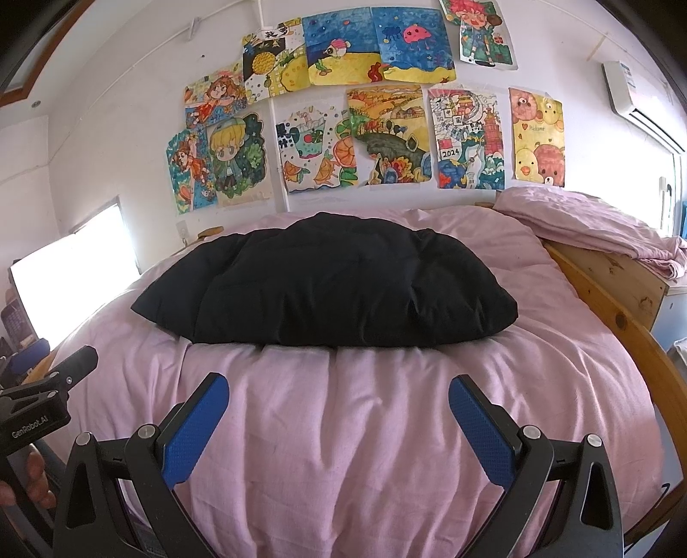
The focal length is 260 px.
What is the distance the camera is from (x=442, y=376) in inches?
8.77

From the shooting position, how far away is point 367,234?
0.35 meters

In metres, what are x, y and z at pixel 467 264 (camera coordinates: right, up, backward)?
(0.151, 0.039, -0.281)

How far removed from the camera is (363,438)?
0.614 feet

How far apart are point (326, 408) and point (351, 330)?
8.3 centimetres

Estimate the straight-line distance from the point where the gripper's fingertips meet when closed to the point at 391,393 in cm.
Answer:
11.2

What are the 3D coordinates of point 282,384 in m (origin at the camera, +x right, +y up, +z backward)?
(-0.054, -0.083, -0.240)

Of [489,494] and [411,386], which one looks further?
[411,386]

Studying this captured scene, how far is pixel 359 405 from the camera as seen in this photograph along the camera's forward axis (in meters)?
0.21

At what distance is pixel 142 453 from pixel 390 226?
1.253 feet

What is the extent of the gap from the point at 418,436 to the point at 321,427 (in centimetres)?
8.0

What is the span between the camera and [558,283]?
0.33m

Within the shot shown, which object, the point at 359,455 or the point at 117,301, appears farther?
the point at 117,301

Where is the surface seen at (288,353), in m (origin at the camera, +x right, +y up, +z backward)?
(-0.055, -0.062, -0.285)

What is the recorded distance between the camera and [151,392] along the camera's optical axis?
0.23 metres

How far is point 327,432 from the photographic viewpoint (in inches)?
7.69

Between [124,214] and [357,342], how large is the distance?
149.3 centimetres

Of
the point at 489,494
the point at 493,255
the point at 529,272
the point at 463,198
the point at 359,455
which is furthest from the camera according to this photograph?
the point at 463,198

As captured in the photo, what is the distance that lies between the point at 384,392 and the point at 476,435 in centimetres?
15.0

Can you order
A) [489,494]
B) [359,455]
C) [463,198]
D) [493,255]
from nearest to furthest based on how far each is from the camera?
[489,494]
[359,455]
[493,255]
[463,198]

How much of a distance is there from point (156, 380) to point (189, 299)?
12.5cm

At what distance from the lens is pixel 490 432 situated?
68 millimetres

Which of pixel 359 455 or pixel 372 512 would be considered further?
pixel 359 455

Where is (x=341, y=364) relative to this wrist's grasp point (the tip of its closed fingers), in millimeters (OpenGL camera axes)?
(3, -32, -135)

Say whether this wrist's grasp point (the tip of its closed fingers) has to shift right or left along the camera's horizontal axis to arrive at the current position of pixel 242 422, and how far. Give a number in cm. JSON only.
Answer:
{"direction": "left", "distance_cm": 8.7}

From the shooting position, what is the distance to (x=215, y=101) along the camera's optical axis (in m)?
0.72

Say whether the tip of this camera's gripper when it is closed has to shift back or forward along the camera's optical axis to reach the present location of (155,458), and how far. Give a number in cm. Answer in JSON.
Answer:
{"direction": "back", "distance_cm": 7.7}
